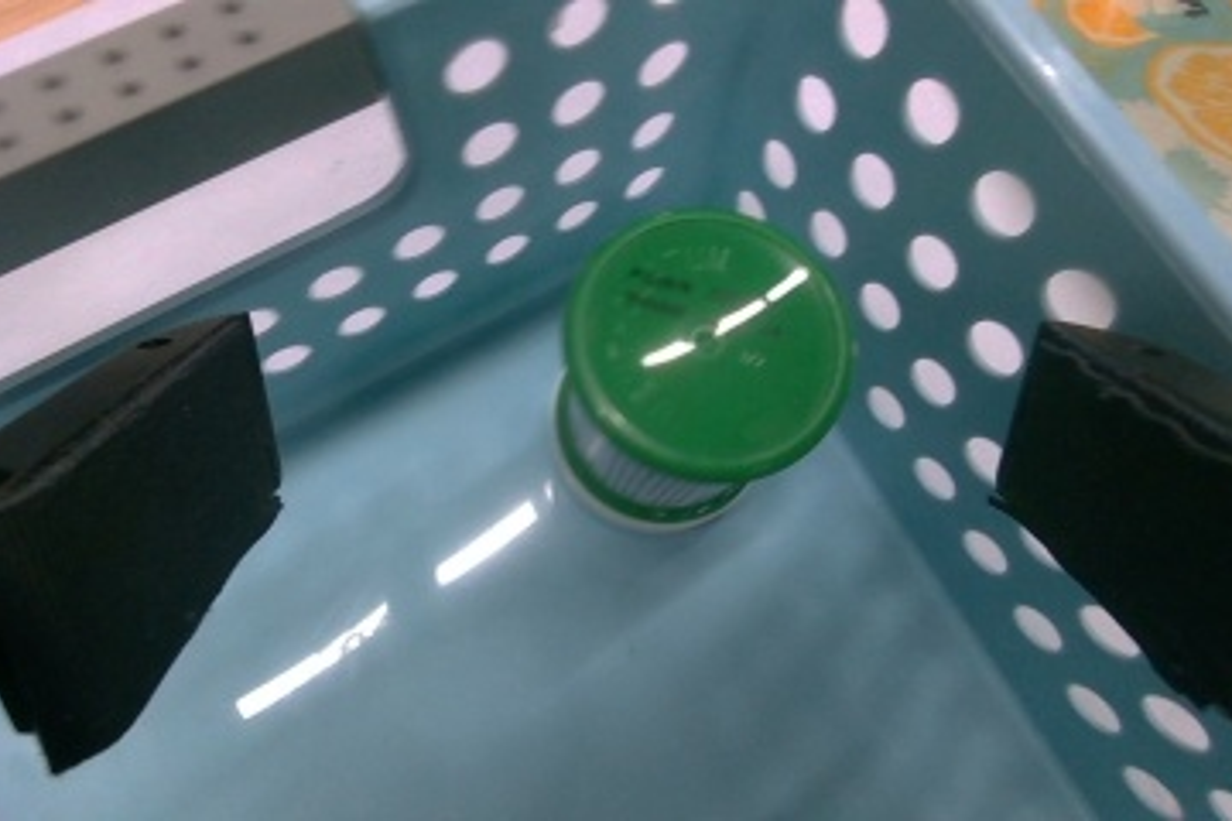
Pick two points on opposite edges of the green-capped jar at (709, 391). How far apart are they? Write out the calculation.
Real size ≈ 3.7 cm
Opposite edges: (610, 246), (764, 472)
Size in pixels = √((764 - 610)² + (472 - 246)²) = 273 px
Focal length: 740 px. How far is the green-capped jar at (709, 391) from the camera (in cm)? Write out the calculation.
Depth = focal length · real size / size in pixels = 740 · 3.7 / 273 = 10.0 cm
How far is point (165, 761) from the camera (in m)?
0.131
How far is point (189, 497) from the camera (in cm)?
7.0
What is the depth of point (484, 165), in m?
0.110
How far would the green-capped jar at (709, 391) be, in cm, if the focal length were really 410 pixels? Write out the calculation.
Depth = focal length · real size / size in pixels = 410 · 3.7 / 273 = 5.6 cm
